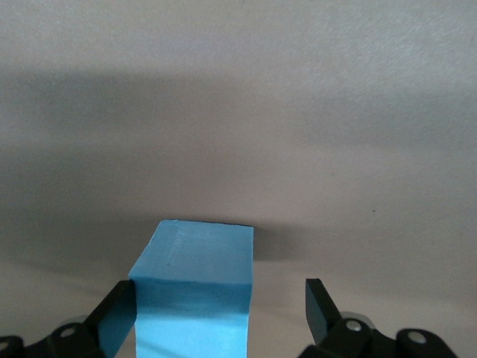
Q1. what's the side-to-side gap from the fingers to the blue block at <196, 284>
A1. 1.1 cm left

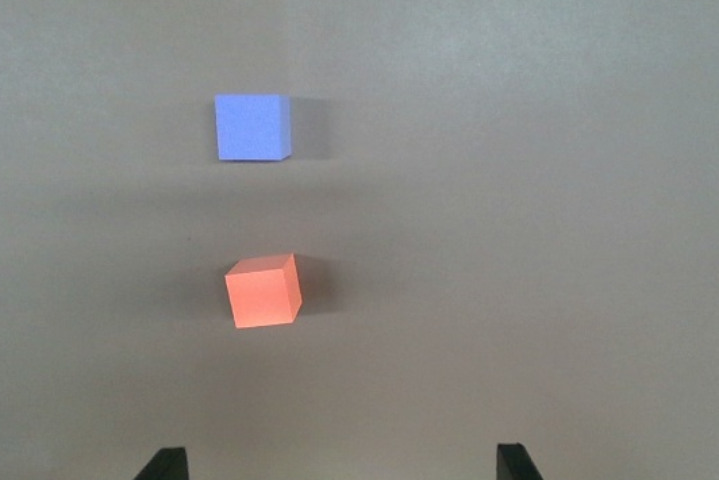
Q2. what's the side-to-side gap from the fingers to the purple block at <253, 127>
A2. 10.6 cm left

